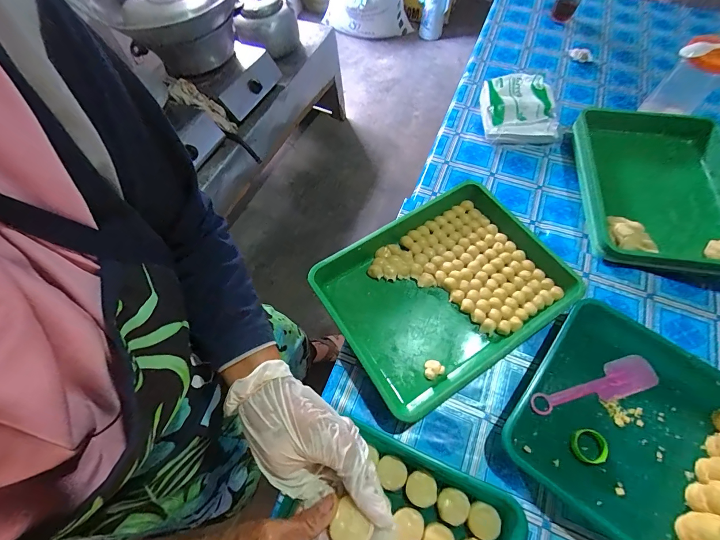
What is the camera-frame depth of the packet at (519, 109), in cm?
76.6
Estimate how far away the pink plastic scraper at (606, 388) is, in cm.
49.9
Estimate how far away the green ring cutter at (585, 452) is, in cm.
46.1
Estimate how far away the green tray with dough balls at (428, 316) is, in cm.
55.7
